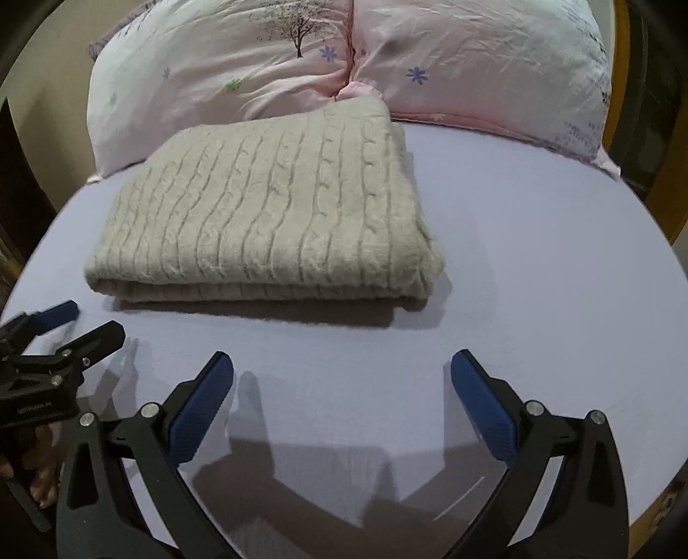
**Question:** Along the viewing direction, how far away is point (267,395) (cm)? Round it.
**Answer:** 11cm

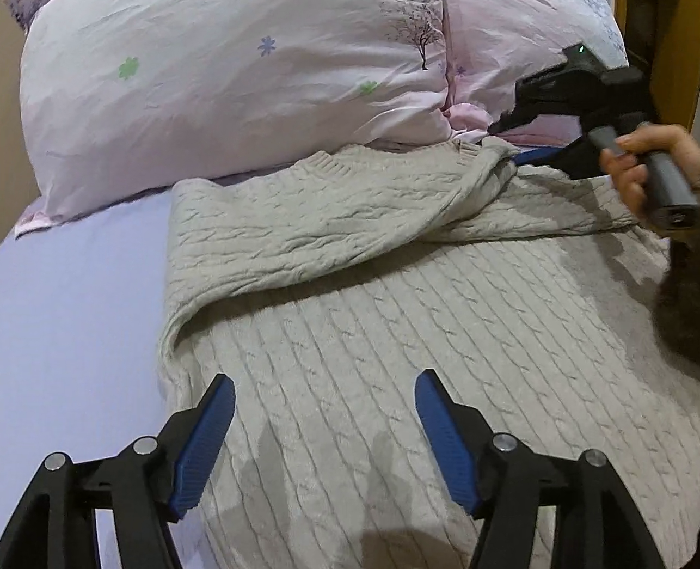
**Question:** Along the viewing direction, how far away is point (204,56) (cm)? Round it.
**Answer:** 23cm

